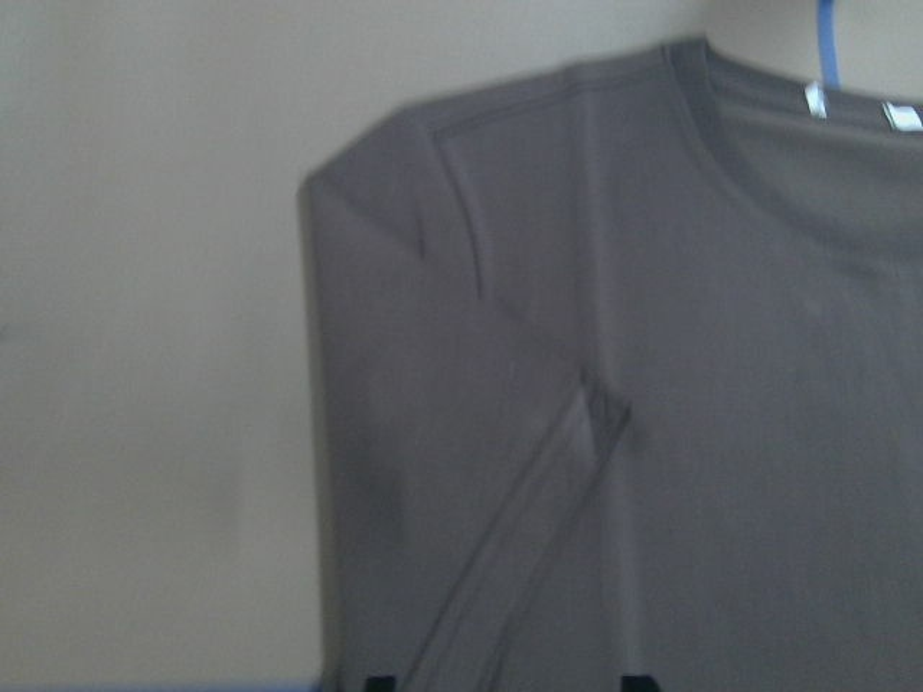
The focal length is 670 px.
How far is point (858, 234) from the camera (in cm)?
30.8
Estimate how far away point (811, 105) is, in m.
0.32
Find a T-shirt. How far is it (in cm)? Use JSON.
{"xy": [620, 281], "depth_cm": 27.9}
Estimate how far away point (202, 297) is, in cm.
24.0
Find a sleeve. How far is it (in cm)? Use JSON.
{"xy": [472, 433], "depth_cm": 25.2}
